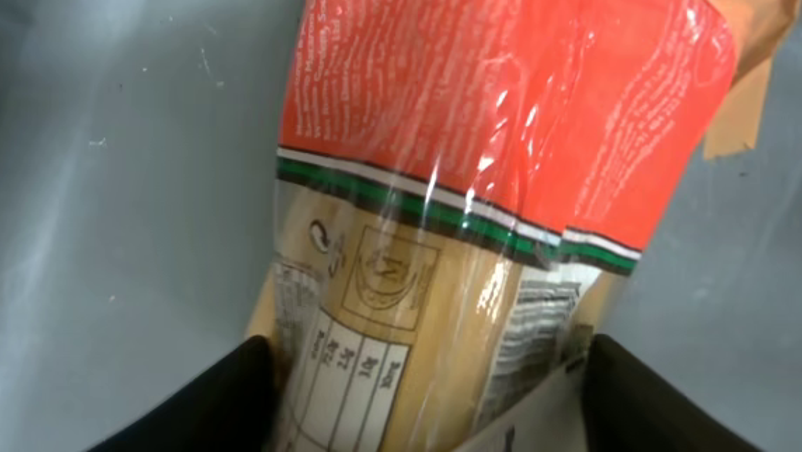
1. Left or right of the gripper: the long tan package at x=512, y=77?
right
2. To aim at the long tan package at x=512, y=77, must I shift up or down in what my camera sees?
up
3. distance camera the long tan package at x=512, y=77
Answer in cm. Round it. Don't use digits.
seven centimetres
